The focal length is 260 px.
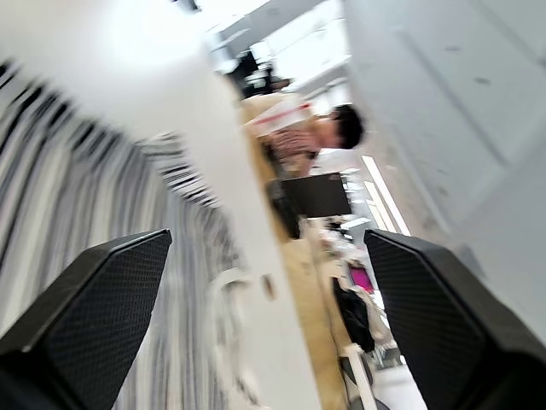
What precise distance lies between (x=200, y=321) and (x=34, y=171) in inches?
6.70

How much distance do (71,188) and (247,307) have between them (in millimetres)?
240

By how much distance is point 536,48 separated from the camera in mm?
1754

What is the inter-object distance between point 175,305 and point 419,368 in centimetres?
19.4

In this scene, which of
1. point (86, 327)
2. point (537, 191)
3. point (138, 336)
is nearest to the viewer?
point (86, 327)

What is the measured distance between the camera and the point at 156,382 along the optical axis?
0.18 m

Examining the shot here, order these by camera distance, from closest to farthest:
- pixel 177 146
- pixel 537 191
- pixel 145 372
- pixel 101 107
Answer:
pixel 145 372 → pixel 101 107 → pixel 177 146 → pixel 537 191

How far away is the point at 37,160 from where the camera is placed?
6.37 inches

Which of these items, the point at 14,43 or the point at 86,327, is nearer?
the point at 86,327

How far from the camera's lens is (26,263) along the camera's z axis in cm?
13.6

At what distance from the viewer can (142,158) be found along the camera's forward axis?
0.26 m

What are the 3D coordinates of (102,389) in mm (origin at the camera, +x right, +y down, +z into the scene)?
(-42, 42, 65)

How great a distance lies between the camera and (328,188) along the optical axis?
996 millimetres

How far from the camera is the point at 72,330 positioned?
2.21 inches

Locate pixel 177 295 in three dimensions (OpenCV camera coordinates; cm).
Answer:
(-8.1, 6.5, 22.7)

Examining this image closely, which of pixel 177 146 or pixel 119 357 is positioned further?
pixel 177 146

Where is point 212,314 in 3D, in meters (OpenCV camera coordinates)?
(-0.058, 0.095, 0.264)

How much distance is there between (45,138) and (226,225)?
22.7cm

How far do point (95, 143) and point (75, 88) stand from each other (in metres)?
0.05

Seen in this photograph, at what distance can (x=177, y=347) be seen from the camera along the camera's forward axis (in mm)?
206

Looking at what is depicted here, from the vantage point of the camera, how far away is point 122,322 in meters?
0.07
